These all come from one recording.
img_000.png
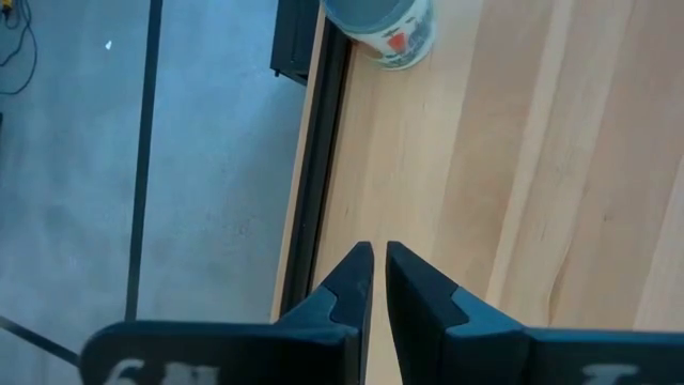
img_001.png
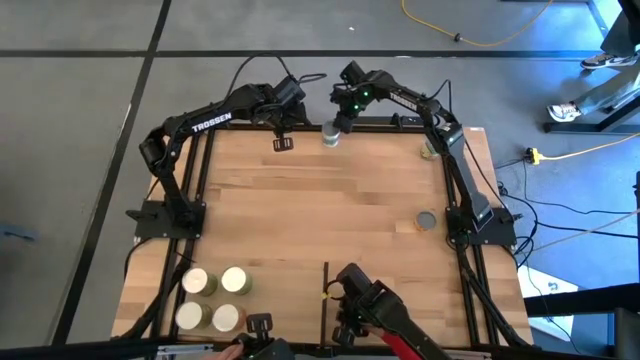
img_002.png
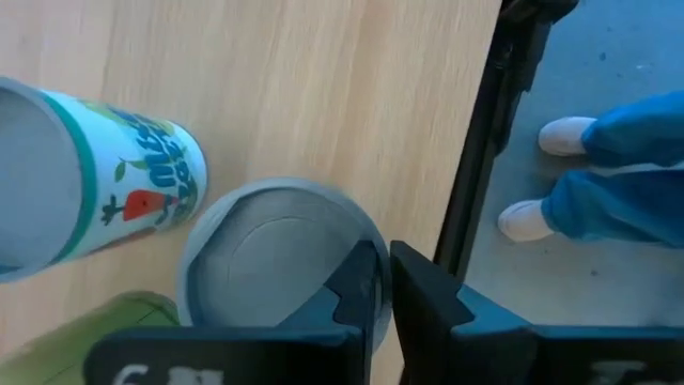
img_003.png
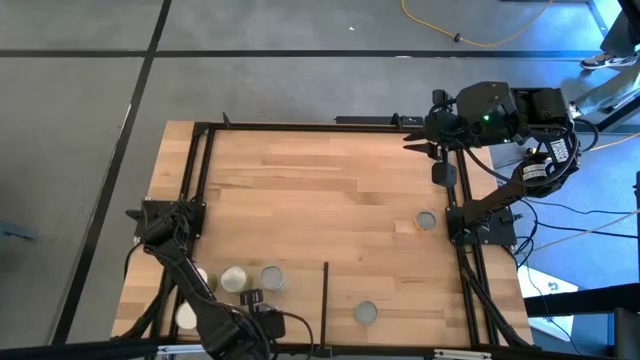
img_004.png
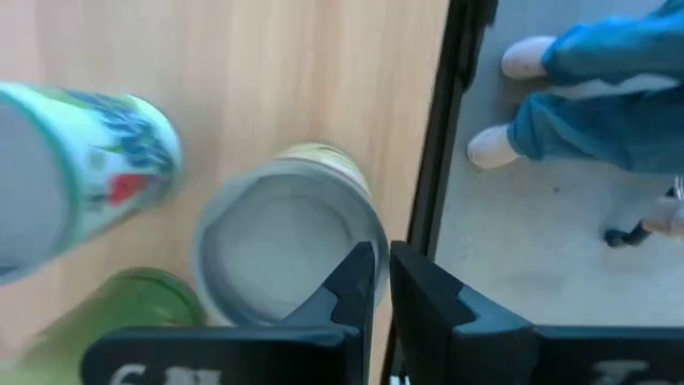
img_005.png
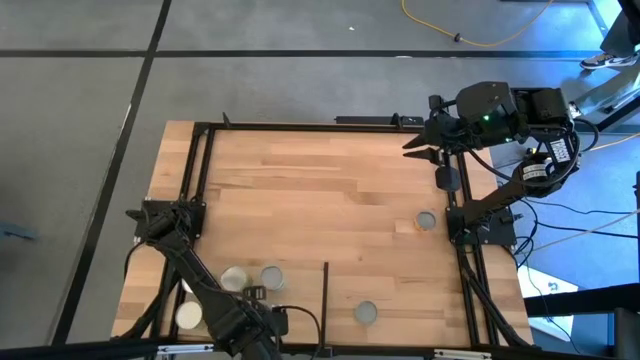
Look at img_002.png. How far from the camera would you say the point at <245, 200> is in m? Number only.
0.1
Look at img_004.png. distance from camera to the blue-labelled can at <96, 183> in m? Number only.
0.1
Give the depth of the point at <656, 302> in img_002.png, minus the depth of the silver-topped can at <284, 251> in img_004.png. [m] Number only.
0.9
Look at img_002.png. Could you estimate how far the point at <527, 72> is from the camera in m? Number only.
0.2
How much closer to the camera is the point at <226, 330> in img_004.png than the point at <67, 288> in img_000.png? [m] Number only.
1.8
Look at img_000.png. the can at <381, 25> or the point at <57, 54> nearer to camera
can at <381, 25>
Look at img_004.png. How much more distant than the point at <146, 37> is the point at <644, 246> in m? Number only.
0.9
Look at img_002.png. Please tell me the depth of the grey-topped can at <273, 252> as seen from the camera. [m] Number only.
0.1
